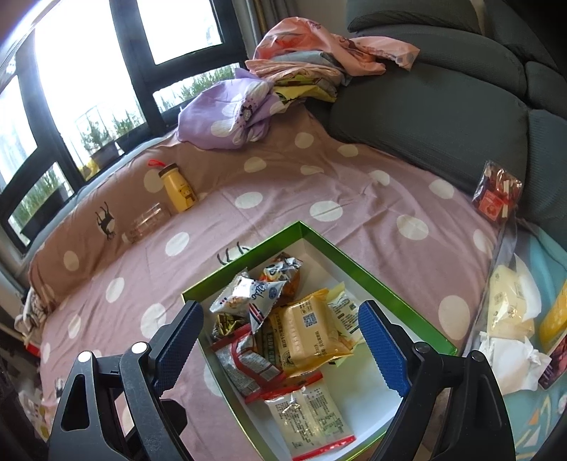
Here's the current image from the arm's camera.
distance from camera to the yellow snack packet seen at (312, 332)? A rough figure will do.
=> around 8 in
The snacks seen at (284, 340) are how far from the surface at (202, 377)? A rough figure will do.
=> around 6 in
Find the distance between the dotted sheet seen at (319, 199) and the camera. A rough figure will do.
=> around 19 in
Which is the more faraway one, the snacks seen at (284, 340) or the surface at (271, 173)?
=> the surface at (271, 173)
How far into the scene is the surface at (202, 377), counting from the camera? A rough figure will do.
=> around 10 in
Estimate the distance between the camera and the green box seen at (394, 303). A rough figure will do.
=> around 8 in
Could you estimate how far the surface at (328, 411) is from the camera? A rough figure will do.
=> around 7 in
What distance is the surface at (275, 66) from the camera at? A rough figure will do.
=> around 20 in
